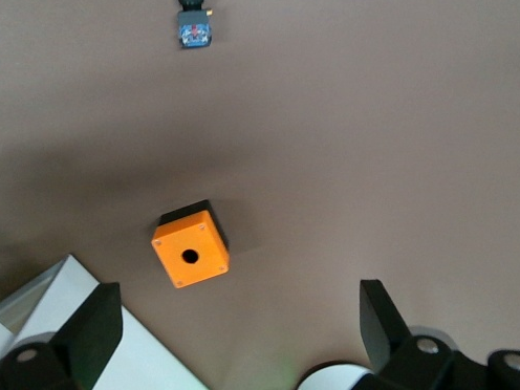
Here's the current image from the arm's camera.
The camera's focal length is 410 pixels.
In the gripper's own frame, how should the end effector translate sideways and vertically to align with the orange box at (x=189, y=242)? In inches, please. left: 3in / down: 4in
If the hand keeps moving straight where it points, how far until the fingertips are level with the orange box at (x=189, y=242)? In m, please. 0.33m
